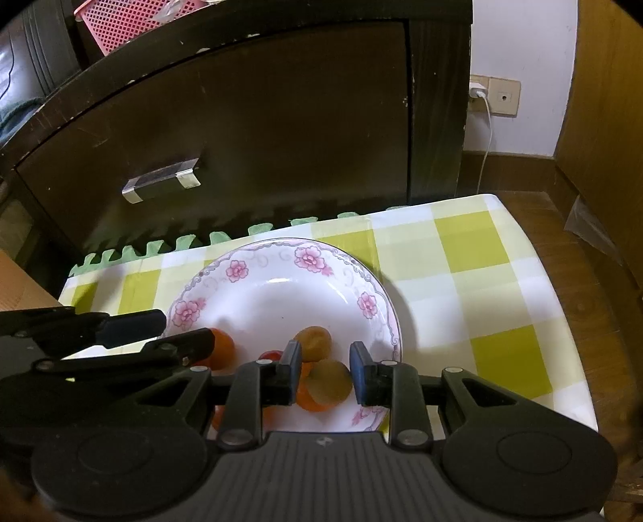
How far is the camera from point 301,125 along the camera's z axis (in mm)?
212

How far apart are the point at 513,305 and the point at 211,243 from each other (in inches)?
11.40

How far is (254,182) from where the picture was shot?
0.26 m

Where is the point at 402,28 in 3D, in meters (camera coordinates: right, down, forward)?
(0.052, -0.167, 0.142)

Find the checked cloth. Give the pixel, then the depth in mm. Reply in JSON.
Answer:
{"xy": [475, 241], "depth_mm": 233}

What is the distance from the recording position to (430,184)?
9.88 inches

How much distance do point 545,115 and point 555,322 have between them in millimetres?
639

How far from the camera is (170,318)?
0.22 meters

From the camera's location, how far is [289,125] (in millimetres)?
211

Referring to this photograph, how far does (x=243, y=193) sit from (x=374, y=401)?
22.9cm

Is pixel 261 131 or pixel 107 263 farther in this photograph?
pixel 107 263

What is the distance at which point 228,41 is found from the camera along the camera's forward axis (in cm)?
15.0

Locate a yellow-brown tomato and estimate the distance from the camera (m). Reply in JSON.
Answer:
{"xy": [332, 381], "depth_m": 0.171}

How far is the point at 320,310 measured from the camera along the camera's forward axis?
22.3cm

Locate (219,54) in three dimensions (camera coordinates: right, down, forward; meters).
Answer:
(-0.073, -0.159, 0.158)

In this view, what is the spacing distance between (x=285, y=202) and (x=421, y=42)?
7.38 inches

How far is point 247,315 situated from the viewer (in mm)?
234

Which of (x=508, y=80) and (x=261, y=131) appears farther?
(x=508, y=80)

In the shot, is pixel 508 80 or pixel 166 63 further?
pixel 508 80
